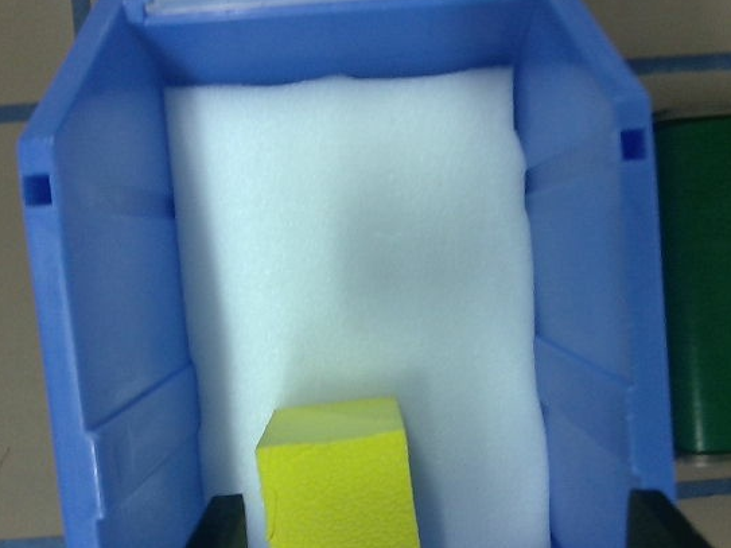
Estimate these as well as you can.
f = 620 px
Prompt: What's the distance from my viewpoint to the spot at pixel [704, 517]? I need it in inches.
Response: 13.4 inches.

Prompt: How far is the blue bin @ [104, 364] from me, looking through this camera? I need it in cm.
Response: 22.7 centimetres.

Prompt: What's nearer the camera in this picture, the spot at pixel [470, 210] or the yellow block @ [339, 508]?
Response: The yellow block @ [339, 508].

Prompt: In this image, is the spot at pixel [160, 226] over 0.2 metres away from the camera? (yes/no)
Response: Yes.

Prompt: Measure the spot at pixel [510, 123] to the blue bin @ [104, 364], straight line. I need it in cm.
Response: 21.0 centimetres.

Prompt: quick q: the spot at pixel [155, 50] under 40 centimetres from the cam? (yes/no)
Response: Yes.

